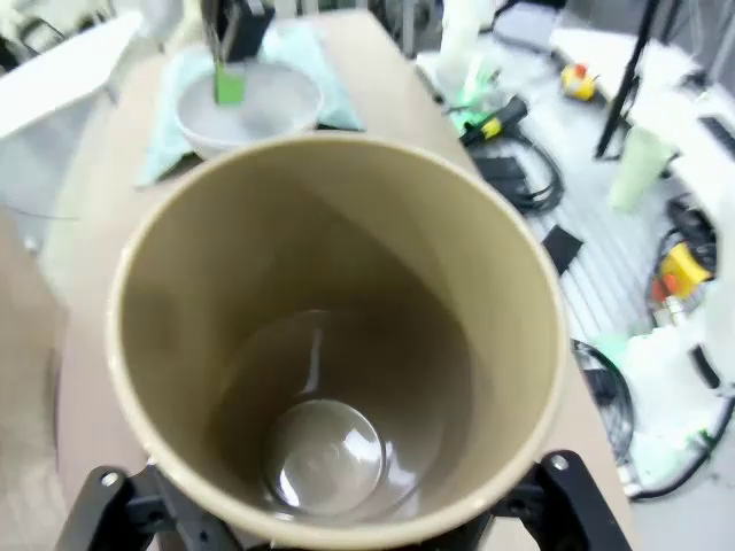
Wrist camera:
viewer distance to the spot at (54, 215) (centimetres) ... 183
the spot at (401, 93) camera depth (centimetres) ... 66
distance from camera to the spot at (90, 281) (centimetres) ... 49
